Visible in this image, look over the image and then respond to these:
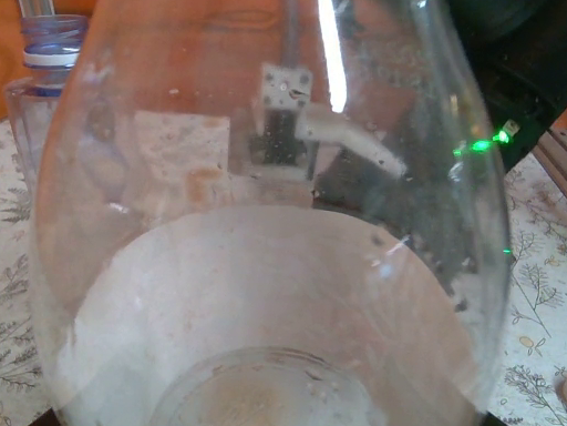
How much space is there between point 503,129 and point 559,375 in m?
0.165

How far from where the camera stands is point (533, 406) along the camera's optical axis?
24.0 centimetres

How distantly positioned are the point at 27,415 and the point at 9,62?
623mm

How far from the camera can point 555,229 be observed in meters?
0.403

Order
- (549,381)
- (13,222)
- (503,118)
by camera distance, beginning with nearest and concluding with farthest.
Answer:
(503,118) → (549,381) → (13,222)

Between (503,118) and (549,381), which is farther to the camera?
(549,381)

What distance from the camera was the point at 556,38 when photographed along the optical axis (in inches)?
6.86

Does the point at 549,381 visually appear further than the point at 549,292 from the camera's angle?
No

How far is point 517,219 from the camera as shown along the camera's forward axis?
0.416 metres

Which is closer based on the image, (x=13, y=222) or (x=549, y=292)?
(x=549, y=292)

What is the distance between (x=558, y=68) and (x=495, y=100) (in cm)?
2.4

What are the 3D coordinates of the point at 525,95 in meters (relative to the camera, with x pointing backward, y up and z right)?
(-0.185, 0.048, 0.100)

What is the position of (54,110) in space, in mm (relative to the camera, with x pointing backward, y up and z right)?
(-183, 45, -99)

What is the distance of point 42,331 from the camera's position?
0.248 m

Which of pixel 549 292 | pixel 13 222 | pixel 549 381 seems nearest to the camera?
pixel 549 381

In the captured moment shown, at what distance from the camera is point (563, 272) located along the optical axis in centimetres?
34.7

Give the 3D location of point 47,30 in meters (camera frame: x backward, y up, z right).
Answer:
(-0.178, 0.077, -0.100)

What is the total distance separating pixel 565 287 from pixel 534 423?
0.453 feet

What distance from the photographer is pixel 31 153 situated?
190 millimetres

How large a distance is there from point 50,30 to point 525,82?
19.8 cm

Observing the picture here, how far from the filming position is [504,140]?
19.1 cm

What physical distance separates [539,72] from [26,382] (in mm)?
295

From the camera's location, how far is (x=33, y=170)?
197mm
